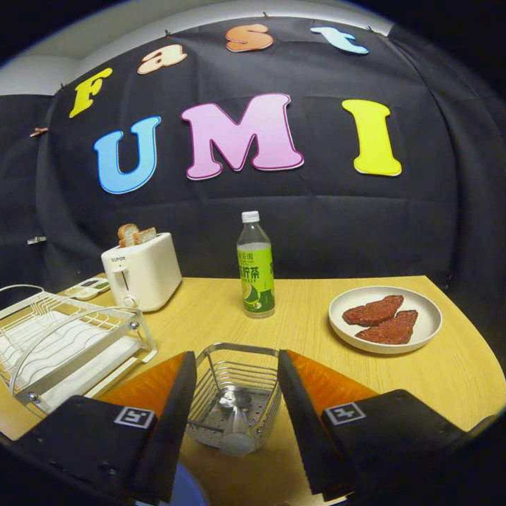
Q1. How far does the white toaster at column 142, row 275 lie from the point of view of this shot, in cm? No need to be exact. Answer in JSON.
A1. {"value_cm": 45}

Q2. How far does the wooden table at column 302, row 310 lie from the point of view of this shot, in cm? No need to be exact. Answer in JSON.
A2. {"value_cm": 43}

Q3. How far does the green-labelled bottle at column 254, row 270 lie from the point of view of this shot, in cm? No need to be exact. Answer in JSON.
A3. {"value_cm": 39}

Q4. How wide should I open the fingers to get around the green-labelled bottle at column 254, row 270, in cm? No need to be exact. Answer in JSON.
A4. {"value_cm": 6}

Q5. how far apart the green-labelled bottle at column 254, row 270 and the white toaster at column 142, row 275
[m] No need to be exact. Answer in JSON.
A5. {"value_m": 0.24}

